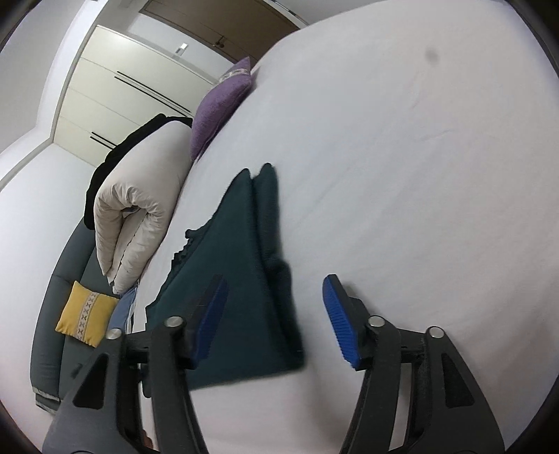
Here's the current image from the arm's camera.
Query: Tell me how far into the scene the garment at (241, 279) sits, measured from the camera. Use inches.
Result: It's 8 inches away.
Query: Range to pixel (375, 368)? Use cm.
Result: 5 centimeters from the camera.
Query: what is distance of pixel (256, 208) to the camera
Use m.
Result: Depth: 0.23 meters.
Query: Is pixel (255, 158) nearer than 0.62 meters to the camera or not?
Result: Yes
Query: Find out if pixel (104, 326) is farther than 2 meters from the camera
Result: No
